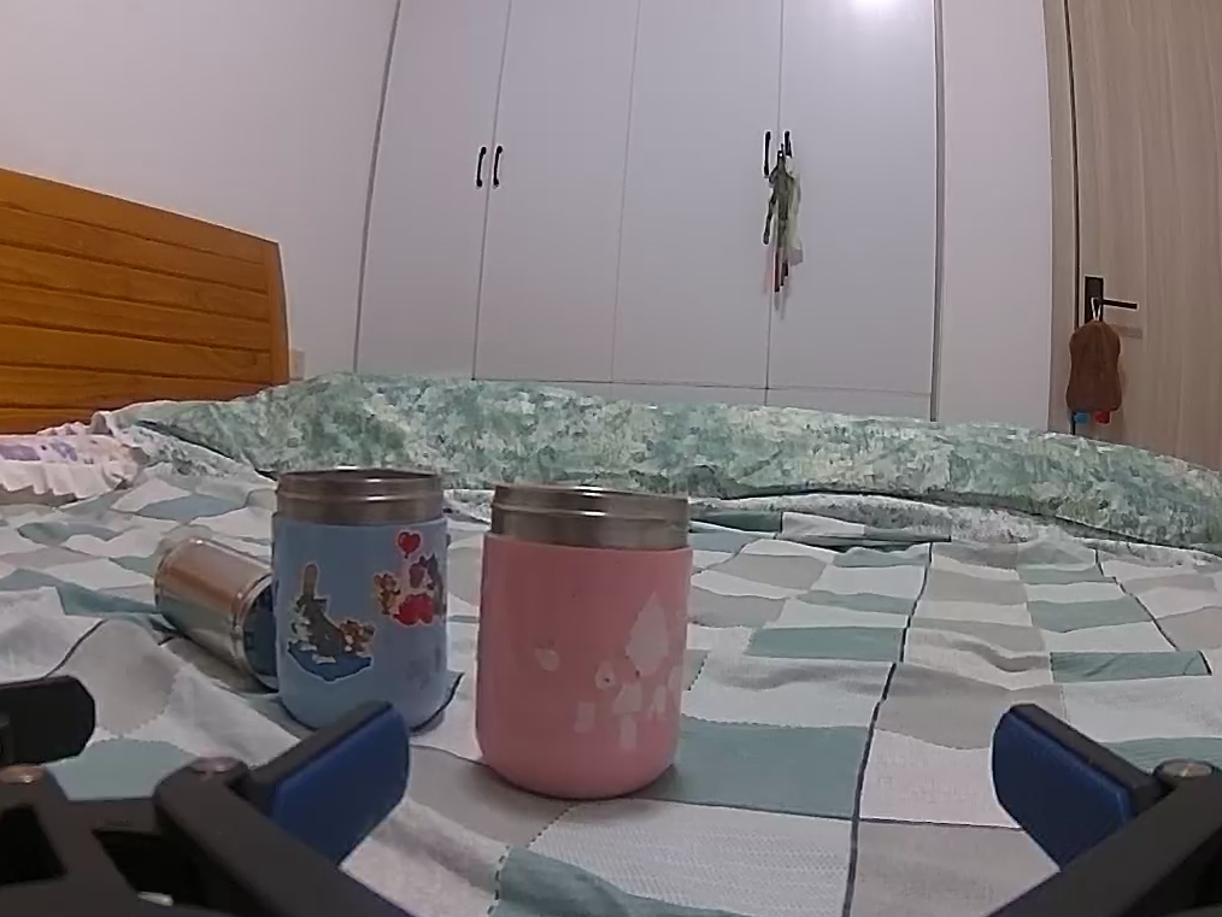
To grasp the pink cup near (582,642), the gripper must open about 79 millimeters.
The estimated depth of the folded quilt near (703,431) from the camera is 1223 millimeters.
A ruler laid along the pink cup near (582,642) would read about 114 millimeters.
The blue cup near (362,600) appears at a camera distance of 351 millimeters.
